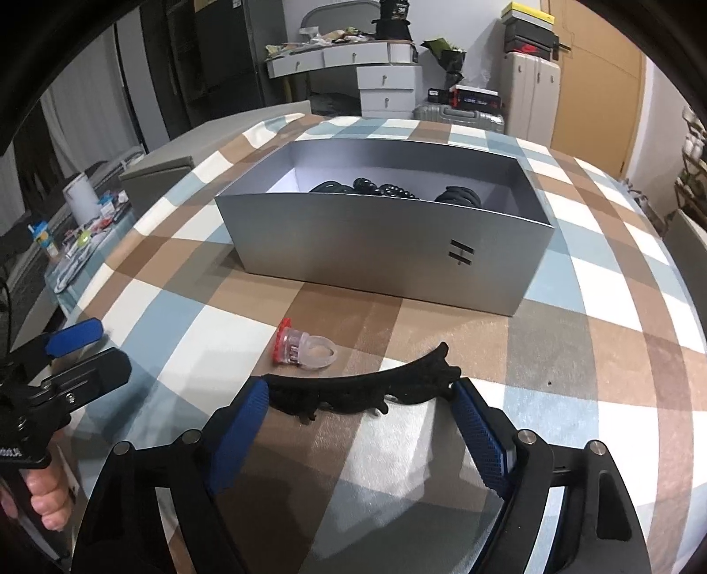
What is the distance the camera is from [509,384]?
119mm

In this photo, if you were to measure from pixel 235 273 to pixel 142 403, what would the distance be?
11.6 centimetres

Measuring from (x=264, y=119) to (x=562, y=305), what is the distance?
55.5cm

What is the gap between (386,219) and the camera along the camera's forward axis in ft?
0.39

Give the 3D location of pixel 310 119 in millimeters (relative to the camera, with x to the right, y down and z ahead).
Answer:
(-106, -393, 466)

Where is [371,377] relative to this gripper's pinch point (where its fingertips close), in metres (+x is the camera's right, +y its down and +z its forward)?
(0.004, -0.005, -0.012)

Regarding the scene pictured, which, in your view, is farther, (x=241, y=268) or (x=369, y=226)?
(x=241, y=268)

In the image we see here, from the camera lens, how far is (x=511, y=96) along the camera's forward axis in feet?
3.19

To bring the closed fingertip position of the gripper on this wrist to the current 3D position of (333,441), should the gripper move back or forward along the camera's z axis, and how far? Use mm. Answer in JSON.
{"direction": "back", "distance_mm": 19}

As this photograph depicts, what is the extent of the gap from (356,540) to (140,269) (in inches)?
11.44

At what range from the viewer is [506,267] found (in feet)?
0.39

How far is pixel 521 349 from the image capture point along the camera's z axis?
13.0 centimetres

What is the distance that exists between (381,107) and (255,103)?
90.3cm

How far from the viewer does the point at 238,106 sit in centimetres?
145.8

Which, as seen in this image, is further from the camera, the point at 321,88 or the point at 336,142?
the point at 321,88

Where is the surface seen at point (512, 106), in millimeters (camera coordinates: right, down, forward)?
(820, -1082, 1000)

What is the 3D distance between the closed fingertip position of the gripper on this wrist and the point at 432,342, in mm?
42

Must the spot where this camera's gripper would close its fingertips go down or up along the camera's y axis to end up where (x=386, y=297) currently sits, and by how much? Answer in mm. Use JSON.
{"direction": "up", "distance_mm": 42}

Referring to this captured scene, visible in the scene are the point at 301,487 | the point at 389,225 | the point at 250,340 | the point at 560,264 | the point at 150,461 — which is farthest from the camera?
the point at 560,264

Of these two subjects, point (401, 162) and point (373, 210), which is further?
point (401, 162)

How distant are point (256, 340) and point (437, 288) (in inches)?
4.19

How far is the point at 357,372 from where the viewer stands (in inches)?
5.18

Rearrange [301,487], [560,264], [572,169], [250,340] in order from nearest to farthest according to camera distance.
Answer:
[301,487]
[250,340]
[560,264]
[572,169]

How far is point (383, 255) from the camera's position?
5.45 inches

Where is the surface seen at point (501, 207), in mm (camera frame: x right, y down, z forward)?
(108, -77, 180)

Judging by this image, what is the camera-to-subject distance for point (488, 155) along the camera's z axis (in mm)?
156

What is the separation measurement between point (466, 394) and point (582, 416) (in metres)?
0.08
